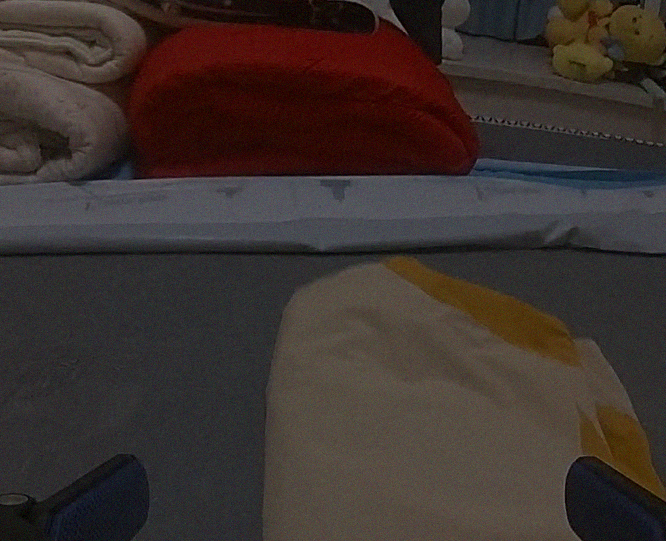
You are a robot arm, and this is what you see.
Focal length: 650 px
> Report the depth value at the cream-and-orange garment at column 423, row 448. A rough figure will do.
0.46m.
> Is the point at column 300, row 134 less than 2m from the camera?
Yes.
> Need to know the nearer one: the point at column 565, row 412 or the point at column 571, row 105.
The point at column 565, row 412.
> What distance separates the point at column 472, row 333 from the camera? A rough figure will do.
0.57m.
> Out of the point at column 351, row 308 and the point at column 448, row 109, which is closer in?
The point at column 351, row 308.
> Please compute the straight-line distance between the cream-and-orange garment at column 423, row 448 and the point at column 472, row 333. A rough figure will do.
0.14m.
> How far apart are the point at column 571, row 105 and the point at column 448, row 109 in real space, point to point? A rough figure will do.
0.70m.
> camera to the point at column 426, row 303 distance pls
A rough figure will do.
0.59m.
